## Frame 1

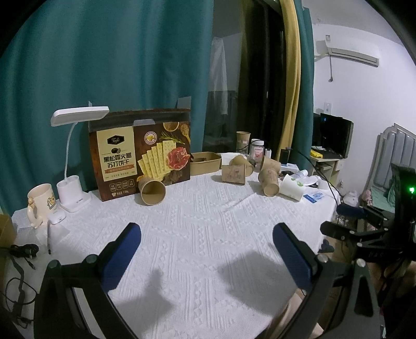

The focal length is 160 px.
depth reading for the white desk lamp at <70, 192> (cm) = 35.9
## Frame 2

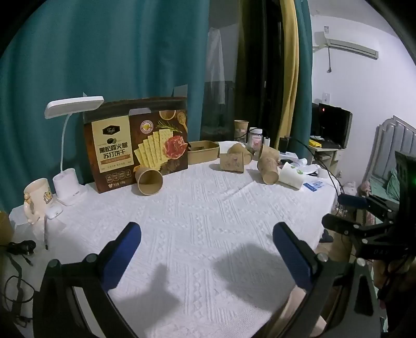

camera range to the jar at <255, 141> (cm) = 76.2
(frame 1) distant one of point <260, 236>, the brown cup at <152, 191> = brown cup at <152, 191>
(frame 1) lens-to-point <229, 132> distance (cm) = 149.2
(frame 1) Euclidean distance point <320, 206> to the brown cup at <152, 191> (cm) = 56.1
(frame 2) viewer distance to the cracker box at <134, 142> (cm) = 43.2
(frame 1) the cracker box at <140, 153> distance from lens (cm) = 45.6
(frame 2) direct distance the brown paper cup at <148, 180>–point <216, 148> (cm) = 31.2
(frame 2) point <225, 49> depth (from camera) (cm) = 118.0
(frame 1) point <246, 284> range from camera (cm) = 22.9
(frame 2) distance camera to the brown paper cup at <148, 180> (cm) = 45.2
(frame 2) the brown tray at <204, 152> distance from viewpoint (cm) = 63.0
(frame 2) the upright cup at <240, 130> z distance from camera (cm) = 77.6
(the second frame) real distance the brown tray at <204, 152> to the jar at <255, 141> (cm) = 30.3
